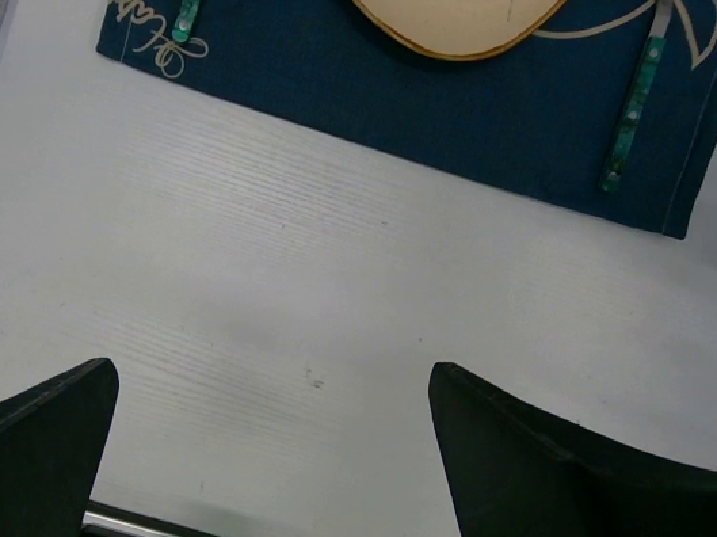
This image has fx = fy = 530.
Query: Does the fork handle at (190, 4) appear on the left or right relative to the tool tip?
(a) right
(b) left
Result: (b)
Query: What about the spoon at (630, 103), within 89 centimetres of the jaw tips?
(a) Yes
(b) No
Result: (a)
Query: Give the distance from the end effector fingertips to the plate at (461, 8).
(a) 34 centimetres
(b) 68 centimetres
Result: (a)
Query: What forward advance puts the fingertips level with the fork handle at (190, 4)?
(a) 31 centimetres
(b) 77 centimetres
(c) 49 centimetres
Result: (a)
